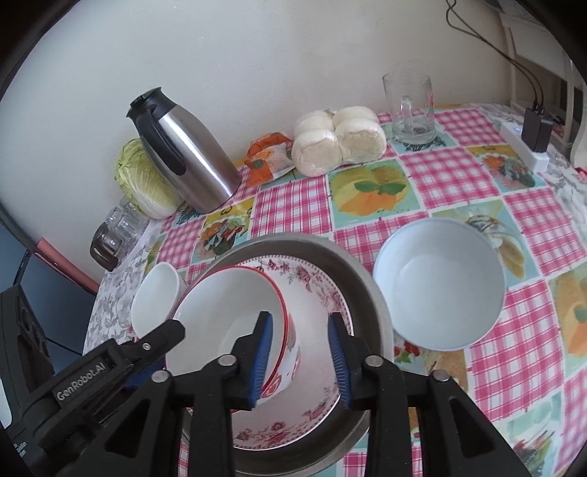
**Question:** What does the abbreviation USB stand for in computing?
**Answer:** Universal Serial Bus

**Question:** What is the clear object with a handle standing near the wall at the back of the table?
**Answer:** It is a clear glass mug.

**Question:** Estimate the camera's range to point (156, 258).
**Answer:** I'd say 42.8 cm.

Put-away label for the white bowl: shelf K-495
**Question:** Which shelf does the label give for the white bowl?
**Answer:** The label says the white bowl goes on shelf K-495.

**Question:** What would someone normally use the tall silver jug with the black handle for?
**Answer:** It is normally used for holding and pouring drinks, often keeping them hot.

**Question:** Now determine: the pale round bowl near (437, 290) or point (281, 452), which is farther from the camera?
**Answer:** That's the pale round bowl near (437, 290).

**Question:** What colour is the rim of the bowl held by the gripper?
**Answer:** Red

